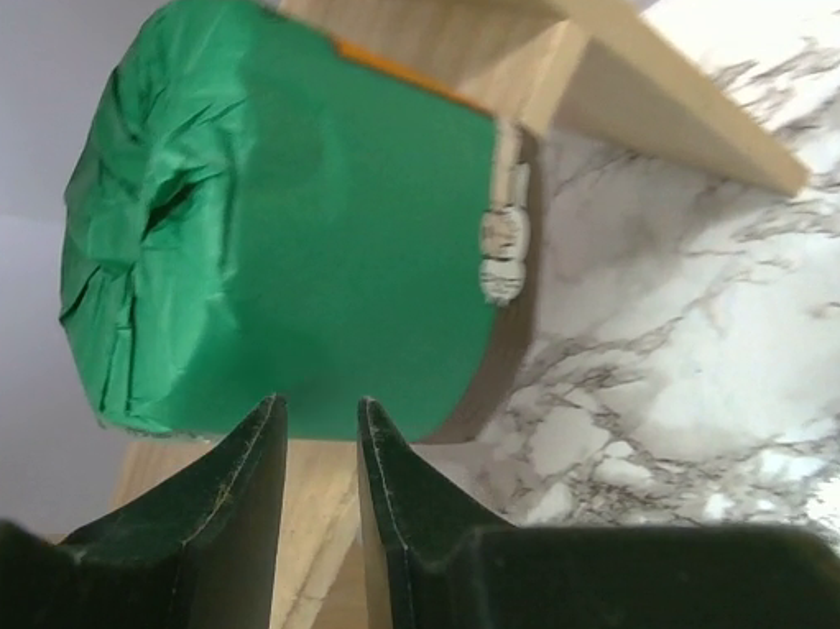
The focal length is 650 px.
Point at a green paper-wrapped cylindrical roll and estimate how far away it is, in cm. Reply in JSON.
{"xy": [275, 199], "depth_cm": 13.7}
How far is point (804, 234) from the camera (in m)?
0.327
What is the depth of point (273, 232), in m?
0.138
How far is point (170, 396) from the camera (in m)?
0.145
